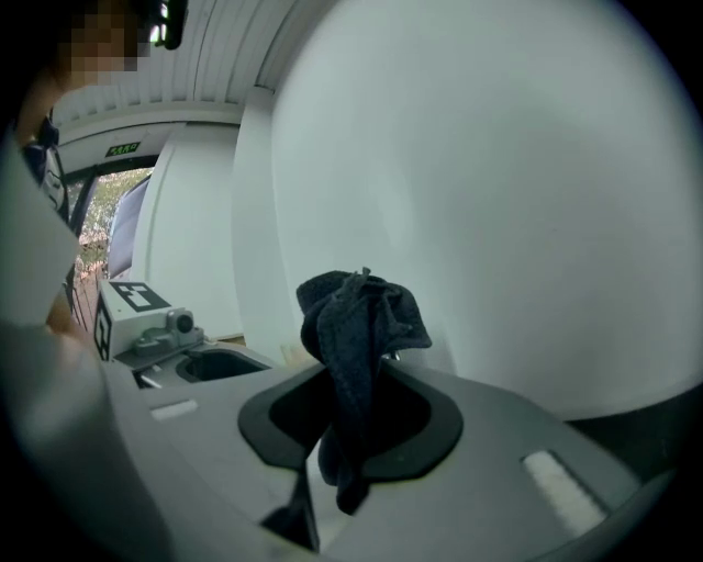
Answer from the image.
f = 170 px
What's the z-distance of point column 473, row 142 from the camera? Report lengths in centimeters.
12.1 cm
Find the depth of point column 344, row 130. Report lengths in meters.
0.277 m
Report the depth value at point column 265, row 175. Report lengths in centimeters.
69.1 cm
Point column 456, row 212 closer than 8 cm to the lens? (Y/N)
N
